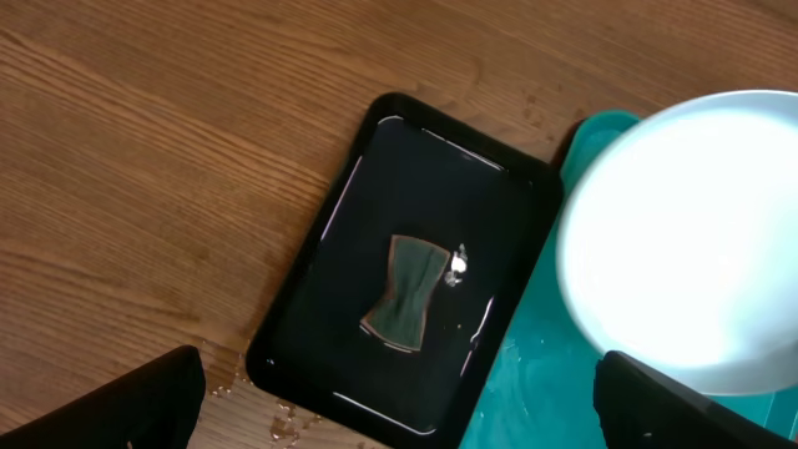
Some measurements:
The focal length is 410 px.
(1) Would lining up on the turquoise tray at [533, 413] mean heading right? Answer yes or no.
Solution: yes
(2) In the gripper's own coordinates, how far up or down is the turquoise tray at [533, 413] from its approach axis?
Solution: 244 mm down
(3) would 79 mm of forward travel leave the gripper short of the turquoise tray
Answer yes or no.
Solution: yes
